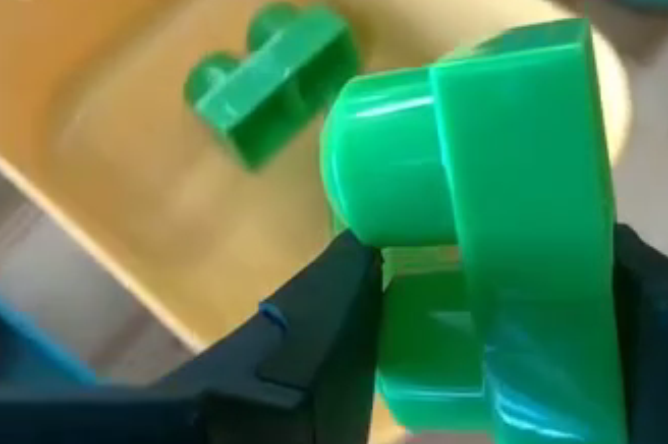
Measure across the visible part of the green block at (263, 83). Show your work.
Physical size ≈ 6.3 cm
Opposite edges: (214, 129), (338, 14)
Size in pixels = √((338 − 214)² + (129 − 14)²) = 169 px
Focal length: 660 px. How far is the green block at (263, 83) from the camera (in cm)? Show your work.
Depth = focal length × physical size ÷ size in pixels = 660 × 6.3 ÷ 169 = 24.6 cm
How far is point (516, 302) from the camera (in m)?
0.084
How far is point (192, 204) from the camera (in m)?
0.255
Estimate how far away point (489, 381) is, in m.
0.089
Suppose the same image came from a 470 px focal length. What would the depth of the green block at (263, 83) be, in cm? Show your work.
Depth = focal length × physical size ÷ size in pixels = 470 × 6.3 ÷ 169 = 17.5 cm
